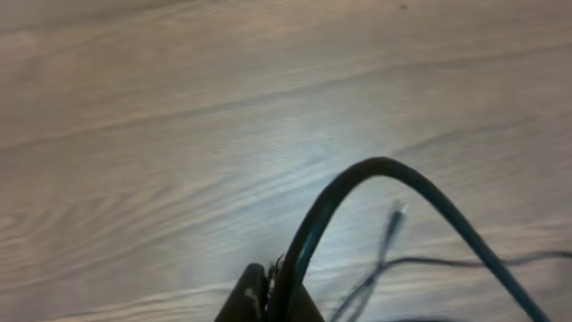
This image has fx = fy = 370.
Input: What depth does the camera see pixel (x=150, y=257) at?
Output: Maybe 40.8 cm.
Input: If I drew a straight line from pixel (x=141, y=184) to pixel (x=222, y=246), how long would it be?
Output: ~12.2 cm
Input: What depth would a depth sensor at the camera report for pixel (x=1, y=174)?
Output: Roughly 43.1 cm.
